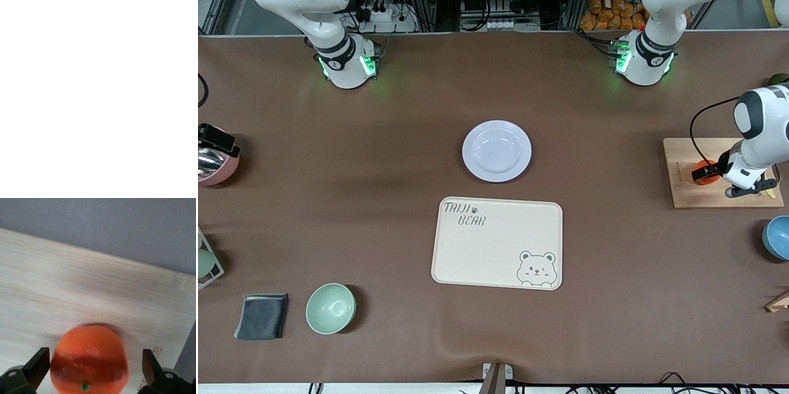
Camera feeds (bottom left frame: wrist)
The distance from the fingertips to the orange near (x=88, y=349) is 1.4 in.
